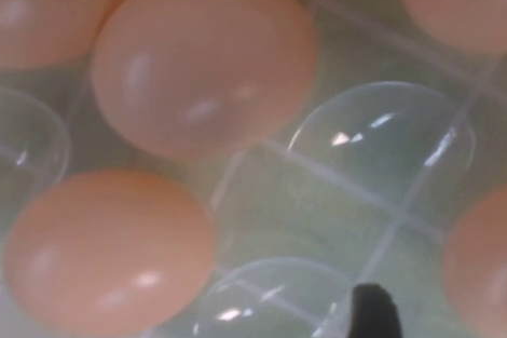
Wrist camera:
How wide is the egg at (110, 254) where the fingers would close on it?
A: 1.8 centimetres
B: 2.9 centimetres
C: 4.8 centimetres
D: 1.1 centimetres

C

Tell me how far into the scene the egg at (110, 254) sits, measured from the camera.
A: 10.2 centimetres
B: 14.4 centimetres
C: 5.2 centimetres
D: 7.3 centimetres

B

